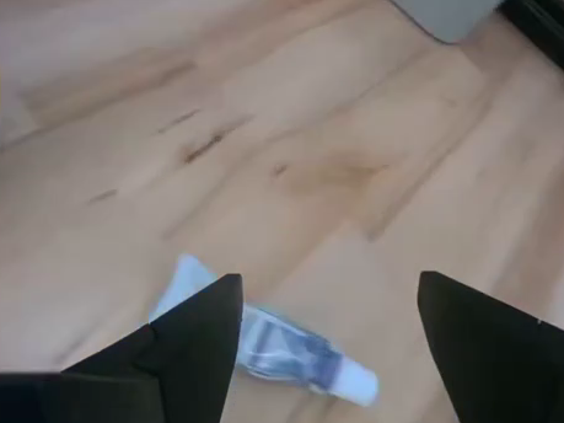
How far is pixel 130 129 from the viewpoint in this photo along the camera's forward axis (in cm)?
20.8

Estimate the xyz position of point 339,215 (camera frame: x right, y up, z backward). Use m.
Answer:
(0.033, -0.002, -0.226)

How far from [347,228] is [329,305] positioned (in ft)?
0.153

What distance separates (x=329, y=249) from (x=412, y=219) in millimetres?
63

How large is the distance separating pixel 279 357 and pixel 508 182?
0.223 meters

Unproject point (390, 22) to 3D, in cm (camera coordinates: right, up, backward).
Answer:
(9.0, 15.6, -32.5)

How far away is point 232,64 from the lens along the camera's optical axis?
0.819ft

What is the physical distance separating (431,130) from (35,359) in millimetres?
266

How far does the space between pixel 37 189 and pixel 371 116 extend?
0.200 m

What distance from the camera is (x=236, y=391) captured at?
0.170m

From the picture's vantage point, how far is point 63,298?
16.5 centimetres

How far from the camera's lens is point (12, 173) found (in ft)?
0.590

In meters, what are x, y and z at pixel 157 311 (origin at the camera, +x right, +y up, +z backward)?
(-0.052, -0.042, -0.169)

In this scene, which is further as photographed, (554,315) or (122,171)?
(554,315)

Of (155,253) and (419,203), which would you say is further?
(419,203)

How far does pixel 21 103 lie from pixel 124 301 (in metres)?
0.110

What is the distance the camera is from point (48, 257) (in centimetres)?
17.0

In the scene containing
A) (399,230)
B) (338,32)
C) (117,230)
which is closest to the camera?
(117,230)

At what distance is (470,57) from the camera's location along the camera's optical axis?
0.342 m

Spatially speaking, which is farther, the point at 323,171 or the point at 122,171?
the point at 323,171

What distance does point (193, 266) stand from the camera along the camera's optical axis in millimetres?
176

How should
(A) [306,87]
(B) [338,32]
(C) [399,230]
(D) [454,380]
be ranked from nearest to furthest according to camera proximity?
(D) [454,380] < (C) [399,230] < (A) [306,87] < (B) [338,32]

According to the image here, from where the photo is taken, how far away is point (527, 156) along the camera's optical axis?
306 millimetres
